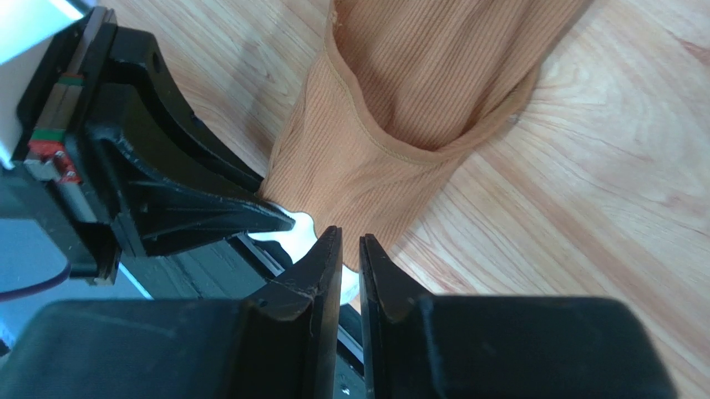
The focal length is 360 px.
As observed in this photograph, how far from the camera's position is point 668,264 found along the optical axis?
0.147 metres

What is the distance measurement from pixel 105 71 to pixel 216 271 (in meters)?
0.187

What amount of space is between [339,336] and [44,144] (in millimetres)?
199

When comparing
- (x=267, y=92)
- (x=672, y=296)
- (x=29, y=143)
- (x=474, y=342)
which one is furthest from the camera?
(x=267, y=92)

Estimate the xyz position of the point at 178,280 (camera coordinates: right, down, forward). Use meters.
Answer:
(-0.147, 0.070, 0.303)

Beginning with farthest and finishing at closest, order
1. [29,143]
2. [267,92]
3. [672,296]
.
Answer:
[267,92]
[672,296]
[29,143]

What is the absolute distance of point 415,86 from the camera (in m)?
0.163

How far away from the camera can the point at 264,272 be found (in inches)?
10.20

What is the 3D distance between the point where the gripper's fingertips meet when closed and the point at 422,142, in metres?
0.060

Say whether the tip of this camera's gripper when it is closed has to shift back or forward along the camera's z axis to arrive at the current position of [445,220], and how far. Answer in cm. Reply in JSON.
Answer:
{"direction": "forward", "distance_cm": 3.5}

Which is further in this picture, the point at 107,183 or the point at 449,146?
the point at 449,146

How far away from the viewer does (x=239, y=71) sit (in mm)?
213

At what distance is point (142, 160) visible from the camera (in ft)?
0.400

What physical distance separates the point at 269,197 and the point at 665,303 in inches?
7.45

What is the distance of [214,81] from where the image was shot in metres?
0.224

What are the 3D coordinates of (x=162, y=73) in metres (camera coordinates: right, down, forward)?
(-0.075, -0.050, 0.143)

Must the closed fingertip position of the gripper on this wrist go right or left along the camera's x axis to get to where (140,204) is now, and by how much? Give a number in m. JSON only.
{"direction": "left", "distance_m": 0.091}

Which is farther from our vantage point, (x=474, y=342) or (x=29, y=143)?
(x=29, y=143)

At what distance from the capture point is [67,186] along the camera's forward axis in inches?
4.61

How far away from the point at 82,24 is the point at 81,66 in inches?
0.96

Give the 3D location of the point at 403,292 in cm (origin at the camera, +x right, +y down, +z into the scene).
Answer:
(1.2, 2.2, 8.1)

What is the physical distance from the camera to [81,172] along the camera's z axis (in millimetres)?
111

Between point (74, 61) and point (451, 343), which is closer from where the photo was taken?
point (451, 343)

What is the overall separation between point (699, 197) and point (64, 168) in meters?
0.224

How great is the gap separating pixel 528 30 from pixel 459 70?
29mm

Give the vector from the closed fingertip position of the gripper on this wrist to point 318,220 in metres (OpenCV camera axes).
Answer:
(-0.018, -0.004, 0.054)

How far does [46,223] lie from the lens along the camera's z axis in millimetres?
127
